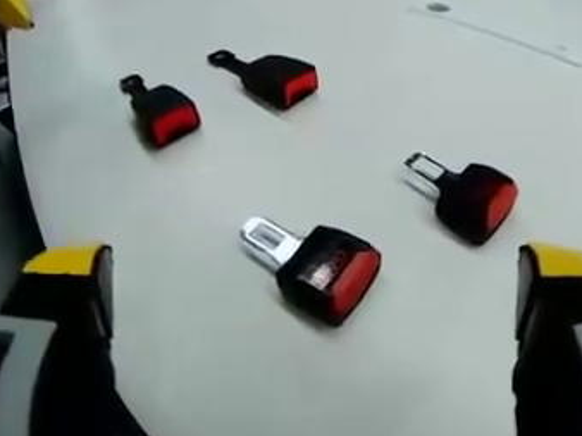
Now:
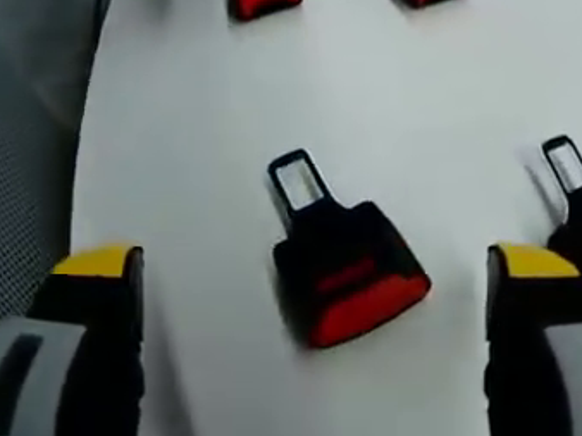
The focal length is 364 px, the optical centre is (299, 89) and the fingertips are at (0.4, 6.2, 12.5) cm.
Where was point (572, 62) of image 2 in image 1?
[405, 110]
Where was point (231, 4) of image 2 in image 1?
[147, 136]
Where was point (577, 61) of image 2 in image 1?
[409, 108]
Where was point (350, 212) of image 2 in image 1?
[311, 235]
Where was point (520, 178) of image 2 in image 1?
[398, 187]
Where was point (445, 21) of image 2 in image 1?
[310, 113]
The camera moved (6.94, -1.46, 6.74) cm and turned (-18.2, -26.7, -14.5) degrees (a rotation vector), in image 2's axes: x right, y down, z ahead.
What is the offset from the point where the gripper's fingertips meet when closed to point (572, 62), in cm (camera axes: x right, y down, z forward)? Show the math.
Same point in image 1: (405, 110)
Lens distortion: too large to triangulate
Estimated depth ≈ 18.4 cm
Right of the camera ≈ 17.4 cm
Down from the camera ≈ -1.7 cm
From the fingertips = (right, down, depth) - fingertips = (17.4, -1.7, 18.4) - (0.4, 6.2, 12.5) = (17.0, -7.9, 5.9) cm
Between the fingers? no
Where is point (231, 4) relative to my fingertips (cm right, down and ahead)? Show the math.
Same point in image 1: (147, 136)
Lens distortion: too large to triangulate
Estimated depth ≈ 28.2 cm
Right of the camera ≈ -5.5 cm
Down from the camera ≈ -6.8 cm
From the fingertips = (right, down, depth) - fingertips = (-5.5, -6.8, 28.2) - (0.4, 6.2, 12.5) = (-5.9, -13.0, 15.7) cm
Between the fingers? no
